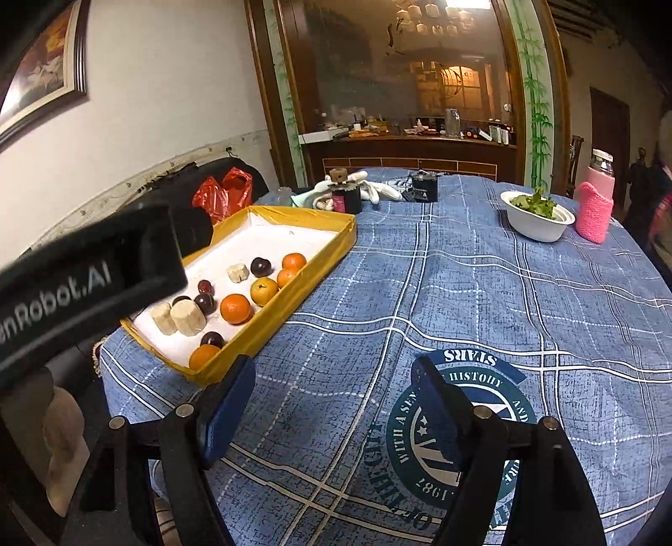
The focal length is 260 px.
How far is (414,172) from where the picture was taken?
692mm

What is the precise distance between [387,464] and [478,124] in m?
1.470

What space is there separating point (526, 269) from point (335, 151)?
1306mm

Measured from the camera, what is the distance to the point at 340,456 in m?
0.140

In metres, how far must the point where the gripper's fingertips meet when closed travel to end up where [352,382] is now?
0.073

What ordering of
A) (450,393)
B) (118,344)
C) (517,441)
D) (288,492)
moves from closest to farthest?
(517,441), (450,393), (288,492), (118,344)

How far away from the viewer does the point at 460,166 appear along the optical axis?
1041mm

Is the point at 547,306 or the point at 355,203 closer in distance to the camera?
the point at 547,306

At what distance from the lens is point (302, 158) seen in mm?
1638

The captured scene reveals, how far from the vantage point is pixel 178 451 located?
52 mm

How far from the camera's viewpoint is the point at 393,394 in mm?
188

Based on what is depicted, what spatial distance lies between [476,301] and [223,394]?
0.254m

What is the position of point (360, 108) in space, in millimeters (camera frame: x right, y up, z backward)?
(165, 1086, -1271)

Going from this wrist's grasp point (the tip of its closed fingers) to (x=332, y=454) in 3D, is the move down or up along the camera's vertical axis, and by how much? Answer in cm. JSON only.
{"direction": "down", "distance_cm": 6.8}

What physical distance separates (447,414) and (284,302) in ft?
0.686

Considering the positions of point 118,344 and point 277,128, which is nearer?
point 118,344

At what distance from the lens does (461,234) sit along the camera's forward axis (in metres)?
0.333

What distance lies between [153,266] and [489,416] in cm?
10.3

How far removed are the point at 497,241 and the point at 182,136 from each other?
163.3 centimetres

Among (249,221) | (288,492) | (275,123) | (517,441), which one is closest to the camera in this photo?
(517,441)

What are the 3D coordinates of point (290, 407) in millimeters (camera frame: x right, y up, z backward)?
(-34, -94, -190)

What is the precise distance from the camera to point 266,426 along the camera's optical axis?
17.7 centimetres

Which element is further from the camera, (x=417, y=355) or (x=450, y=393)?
(x=417, y=355)

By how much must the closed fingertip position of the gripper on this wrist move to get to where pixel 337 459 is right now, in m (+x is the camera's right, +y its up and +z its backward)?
(0.002, -0.071, -0.009)

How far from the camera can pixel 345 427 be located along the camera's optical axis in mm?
155

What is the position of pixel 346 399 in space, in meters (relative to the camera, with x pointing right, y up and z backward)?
(0.010, -0.080, -0.175)

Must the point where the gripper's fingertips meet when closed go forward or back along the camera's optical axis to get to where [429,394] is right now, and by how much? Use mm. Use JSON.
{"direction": "back", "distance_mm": 41}
